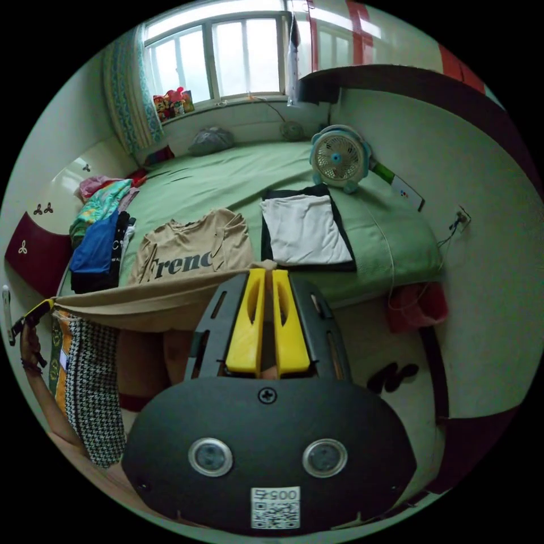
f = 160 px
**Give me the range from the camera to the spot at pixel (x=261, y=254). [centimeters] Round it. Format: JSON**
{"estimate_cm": 50}

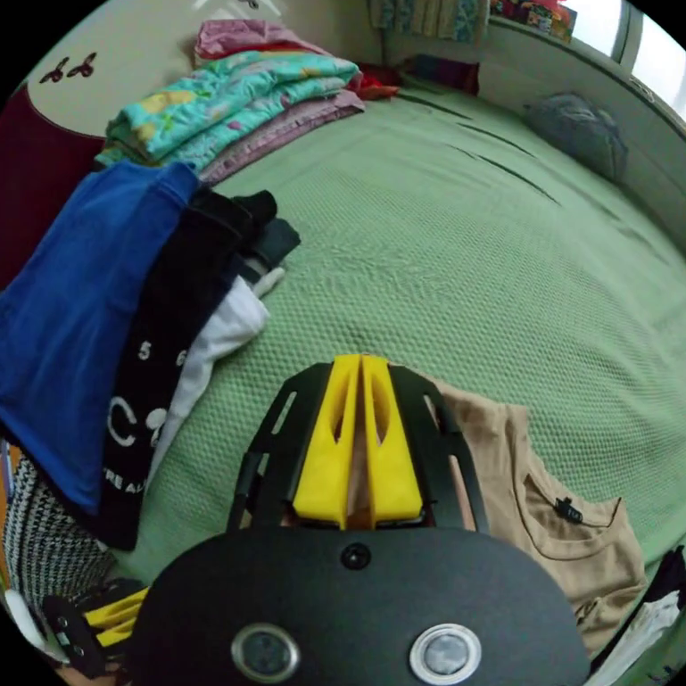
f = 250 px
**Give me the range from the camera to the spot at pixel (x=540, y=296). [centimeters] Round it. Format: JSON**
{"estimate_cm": 25}

